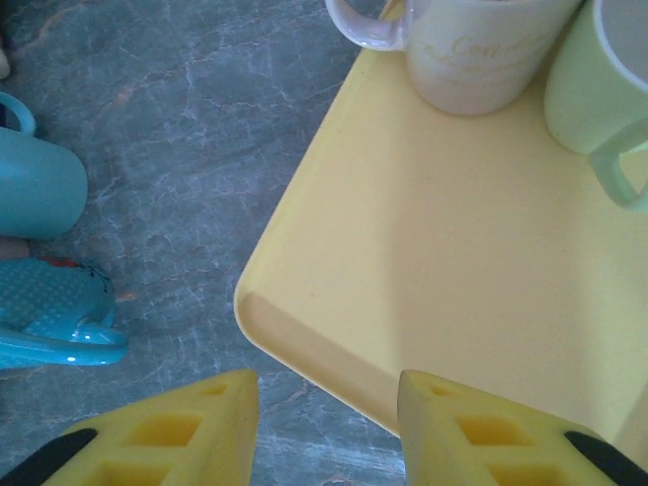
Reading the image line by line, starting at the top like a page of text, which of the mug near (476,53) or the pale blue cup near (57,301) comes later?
the pale blue cup
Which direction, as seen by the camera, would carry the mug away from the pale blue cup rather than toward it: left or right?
right
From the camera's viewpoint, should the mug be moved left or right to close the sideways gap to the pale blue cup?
left
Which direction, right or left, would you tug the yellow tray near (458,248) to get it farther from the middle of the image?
right
